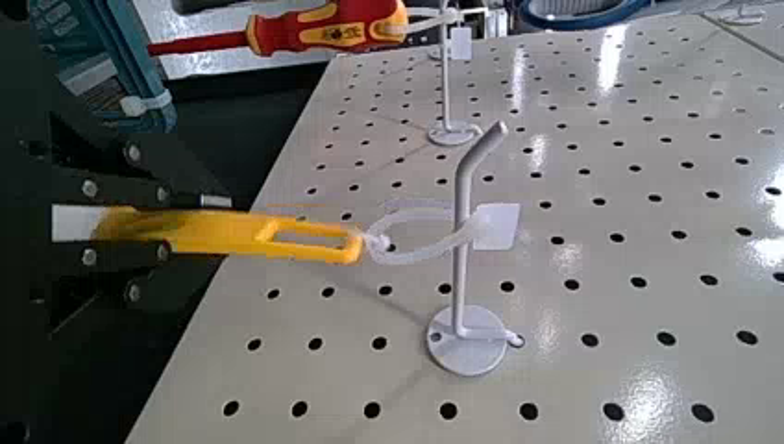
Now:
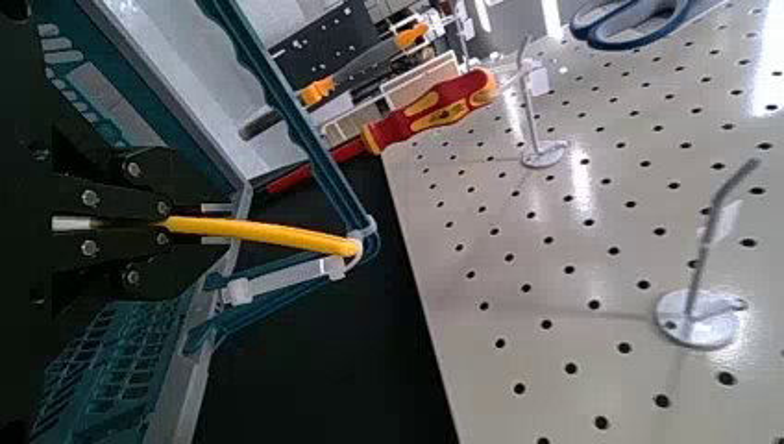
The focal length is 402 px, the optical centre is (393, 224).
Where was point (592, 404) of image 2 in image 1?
[309, 388]
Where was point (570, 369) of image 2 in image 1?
[314, 344]
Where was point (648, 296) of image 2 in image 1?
[439, 301]
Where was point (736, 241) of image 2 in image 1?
[563, 280]
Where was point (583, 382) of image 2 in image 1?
[317, 363]
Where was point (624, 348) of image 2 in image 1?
[378, 344]
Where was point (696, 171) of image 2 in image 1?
[576, 198]
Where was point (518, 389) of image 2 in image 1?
[253, 345]
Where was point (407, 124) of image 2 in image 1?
[296, 31]
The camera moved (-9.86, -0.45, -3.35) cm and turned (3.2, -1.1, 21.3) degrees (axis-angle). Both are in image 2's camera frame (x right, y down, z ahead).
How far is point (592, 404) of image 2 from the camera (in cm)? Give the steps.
Match in image 1: (309, 388)
Lens distortion: small
Without the rotation = (309, 388) rotated by (-3.2, 1.1, -21.3) degrees = (386, 433)
Disparity in x = 386 - 592 = -206 px
Pixels from centre = 386 - 393 = -7 px
Depth = (focal length · move right - pixels from centre · move ahead) / disparity = (402 · (-9.86) - (-7) · (-3.35)) / (-206) = (-3963.72 - 23.45) / (-206) = -3987.17 / (-206) = 19.4 cm
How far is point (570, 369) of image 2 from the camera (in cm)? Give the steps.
Match in image 1: (314, 344)
Lens distortion: small
Without the rotation = (314, 344) rotated by (-3.2, 1.1, -21.3) degrees = (374, 388)
Disparity in x = 374 - 570 = -196 px
Pixels from centre = 374 - 393 = -19 px
Depth = (focal length · move right - pixels from centre · move ahead) / disparity = (402 · (-9.86) - (-19) · (-3.35)) / (-196) = (-3963.72 - 63.65) / (-196) = -4027.37 / (-196) = 20.5 cm
